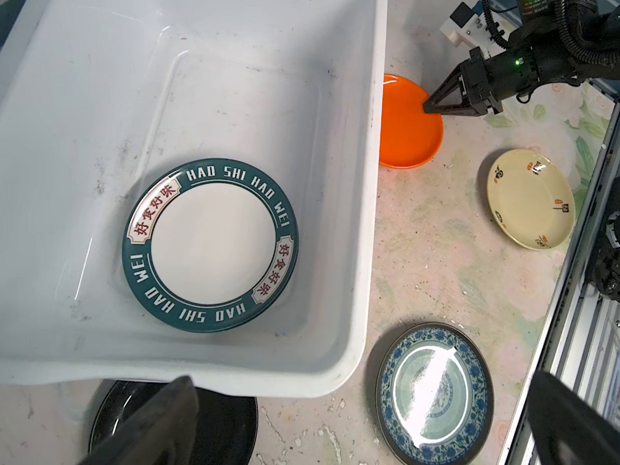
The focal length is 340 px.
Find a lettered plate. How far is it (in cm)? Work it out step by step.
Position in the image: (210, 243)
Opposite edges: (131, 213), (289, 276)
Size in the image = √((289 − 131)² + (276 − 213)²) = 170 px
Actual size ≈ 18.0 cm
Distance = focal length × actual size / size in the image = 340 × 18.0 / 170 = 36.0 cm
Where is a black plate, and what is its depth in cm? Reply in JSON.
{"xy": [227, 417], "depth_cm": 35.0}
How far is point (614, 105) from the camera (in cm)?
63.6
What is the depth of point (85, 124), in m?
0.341
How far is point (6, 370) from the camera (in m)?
0.216
